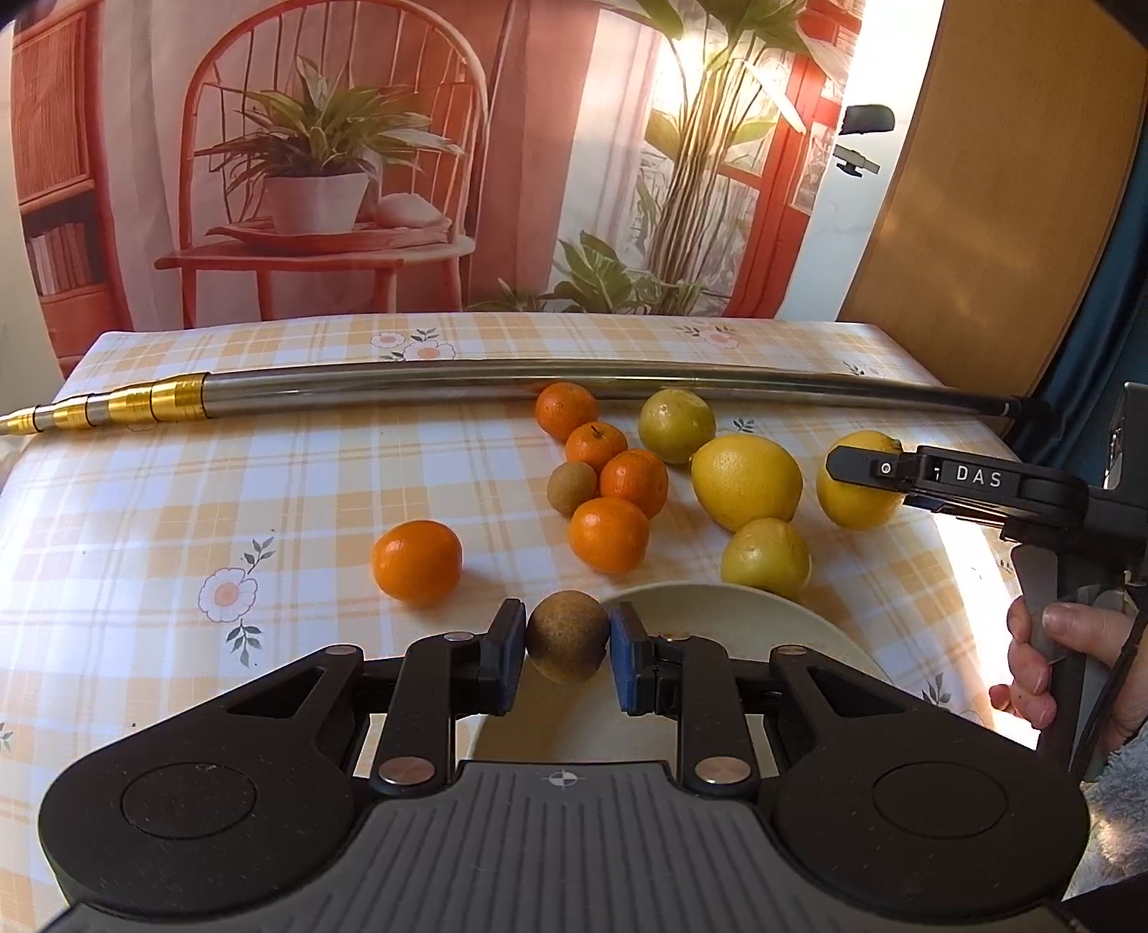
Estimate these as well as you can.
Moving sideways at a steady speed, the smaller lemon at (x=766, y=558) would exit the picture slowest by heading which way, right or left? Return JSON.
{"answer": "left"}

Dragging both straight at the camera, does the brown kiwi at (x=566, y=636) reach it before the smaller lemon at (x=766, y=558)? Return JSON.
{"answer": "yes"}

If a radar at the camera scanned the scene, which of the telescopic metal rod at (x=501, y=380) or the single mandarin at (x=416, y=560) would give the shorter echo delay? Return JSON.
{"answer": "the single mandarin"}

Suppose a hand passes sideways just in front of the lens, blocking the telescopic metal rod at (x=501, y=380) later than the smaller lemon at (x=766, y=558). From which side, right or left, did it enter? Return JSON.
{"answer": "right"}

If you read the image row by row starting at the bottom edge, which of the telescopic metal rod at (x=501, y=380) or the single mandarin at (x=416, y=560) comes up first? Return JSON.
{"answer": "the single mandarin"}

